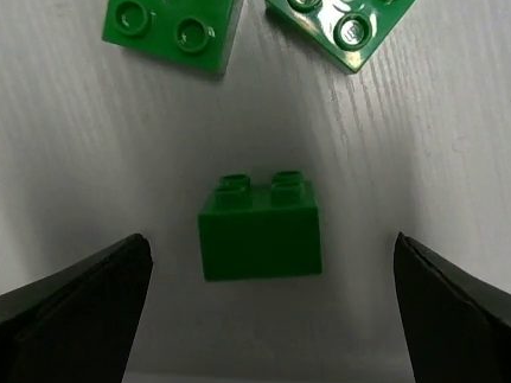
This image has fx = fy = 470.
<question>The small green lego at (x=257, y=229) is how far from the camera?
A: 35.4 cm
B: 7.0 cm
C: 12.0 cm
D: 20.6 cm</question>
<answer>C</answer>
